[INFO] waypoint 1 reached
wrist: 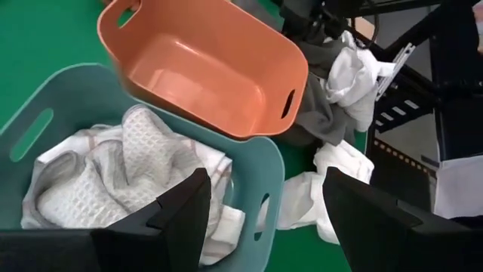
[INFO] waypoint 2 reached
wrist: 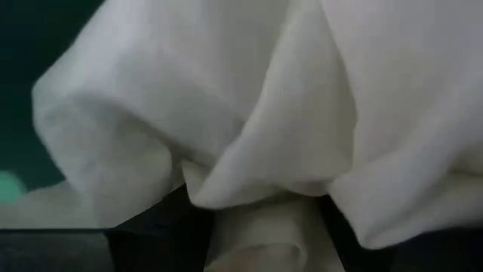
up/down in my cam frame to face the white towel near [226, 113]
up
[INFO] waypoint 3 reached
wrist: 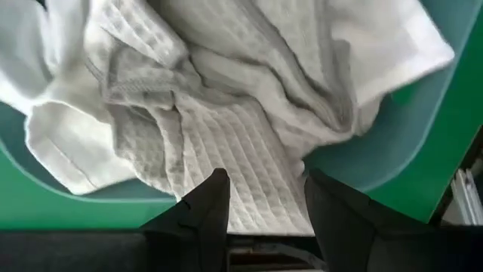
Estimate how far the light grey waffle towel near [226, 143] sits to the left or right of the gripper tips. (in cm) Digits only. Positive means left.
2.1
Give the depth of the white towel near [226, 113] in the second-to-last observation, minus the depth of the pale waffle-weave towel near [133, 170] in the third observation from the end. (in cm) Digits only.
-20.4
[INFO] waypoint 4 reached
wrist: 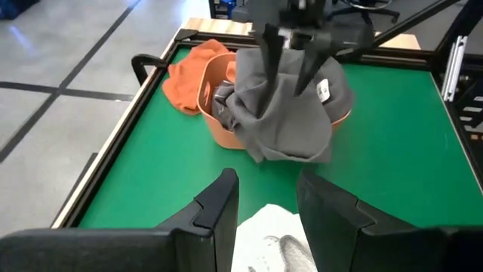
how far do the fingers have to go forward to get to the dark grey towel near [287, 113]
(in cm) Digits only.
30.4
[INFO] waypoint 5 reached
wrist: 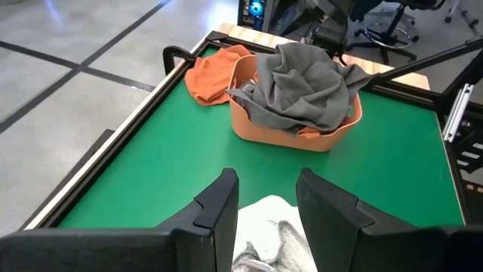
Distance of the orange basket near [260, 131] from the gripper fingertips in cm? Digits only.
43.2
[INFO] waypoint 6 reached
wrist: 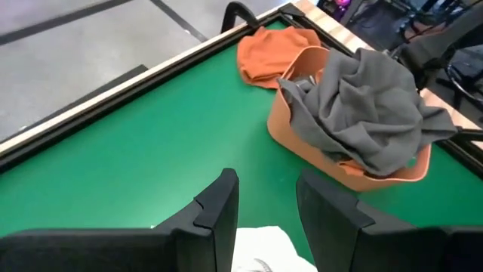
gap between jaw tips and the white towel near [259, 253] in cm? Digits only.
20.1
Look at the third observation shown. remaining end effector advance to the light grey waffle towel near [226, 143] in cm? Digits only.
4.4
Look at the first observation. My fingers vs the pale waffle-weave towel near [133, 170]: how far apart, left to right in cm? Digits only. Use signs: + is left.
13.4
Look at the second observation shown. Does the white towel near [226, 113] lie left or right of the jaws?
left
